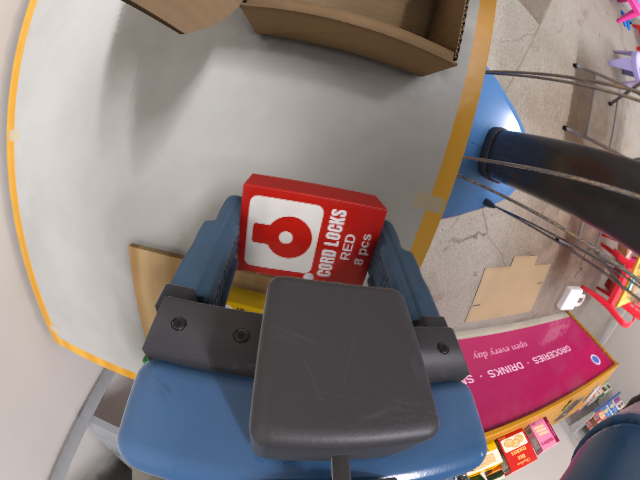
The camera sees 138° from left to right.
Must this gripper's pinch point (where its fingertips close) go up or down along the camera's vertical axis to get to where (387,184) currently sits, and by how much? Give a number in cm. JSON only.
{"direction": "up", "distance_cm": 4.3}

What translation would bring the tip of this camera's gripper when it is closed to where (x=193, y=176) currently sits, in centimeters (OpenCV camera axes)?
(-11.0, -5.1, 6.3)

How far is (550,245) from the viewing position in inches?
46.37

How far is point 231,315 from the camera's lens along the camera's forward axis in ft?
0.227

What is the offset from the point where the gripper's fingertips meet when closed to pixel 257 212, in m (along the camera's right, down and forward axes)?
(-0.025, -0.006, -0.023)

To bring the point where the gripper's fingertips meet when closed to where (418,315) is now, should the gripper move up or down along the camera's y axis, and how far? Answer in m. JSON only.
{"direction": "down", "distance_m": 0.038}

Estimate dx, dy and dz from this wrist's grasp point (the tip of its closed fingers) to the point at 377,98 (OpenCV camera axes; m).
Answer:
(0.056, -0.113, 0.043)

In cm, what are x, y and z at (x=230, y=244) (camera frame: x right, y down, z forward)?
(-3.9, 0.2, 11.1)

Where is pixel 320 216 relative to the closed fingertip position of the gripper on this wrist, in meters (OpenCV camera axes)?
(0.007, -0.004, -0.020)

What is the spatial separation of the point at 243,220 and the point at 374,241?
72 millimetres

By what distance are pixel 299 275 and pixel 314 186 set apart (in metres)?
0.052

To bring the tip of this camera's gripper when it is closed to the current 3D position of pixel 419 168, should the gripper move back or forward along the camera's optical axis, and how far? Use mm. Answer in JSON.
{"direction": "forward", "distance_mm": 71}

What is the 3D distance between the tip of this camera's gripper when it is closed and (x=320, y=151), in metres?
0.092

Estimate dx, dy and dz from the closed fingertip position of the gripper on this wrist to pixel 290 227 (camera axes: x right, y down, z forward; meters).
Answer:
(-0.009, 0.001, -0.018)

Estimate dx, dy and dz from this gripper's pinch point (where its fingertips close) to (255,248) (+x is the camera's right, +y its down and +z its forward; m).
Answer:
(-0.029, 0.012, -0.014)

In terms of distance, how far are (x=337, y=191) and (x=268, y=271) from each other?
6.1 cm

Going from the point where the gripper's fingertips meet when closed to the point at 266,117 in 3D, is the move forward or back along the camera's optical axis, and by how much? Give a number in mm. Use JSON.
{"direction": "forward", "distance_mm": 47}

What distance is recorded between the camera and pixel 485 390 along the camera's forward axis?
971 mm

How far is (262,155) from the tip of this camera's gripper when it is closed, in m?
0.099

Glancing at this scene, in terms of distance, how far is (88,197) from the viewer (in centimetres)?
21.8
